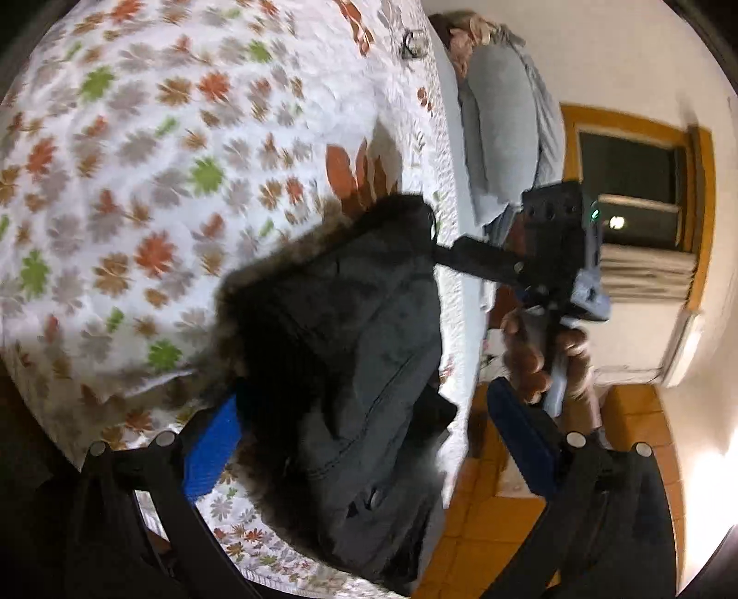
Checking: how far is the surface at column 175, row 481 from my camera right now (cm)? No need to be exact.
Roughly 5 cm.

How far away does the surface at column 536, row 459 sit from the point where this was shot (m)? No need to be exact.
Close to 0.07 m.

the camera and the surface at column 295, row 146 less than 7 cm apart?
No.

